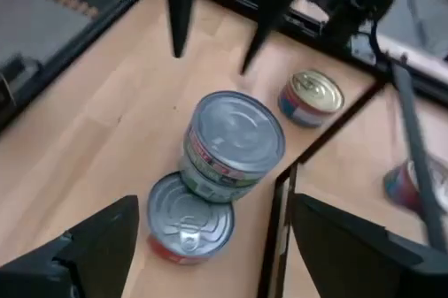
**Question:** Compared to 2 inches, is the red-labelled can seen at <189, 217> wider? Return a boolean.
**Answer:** true

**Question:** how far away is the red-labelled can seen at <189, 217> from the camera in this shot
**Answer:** Close to 10.5 inches.

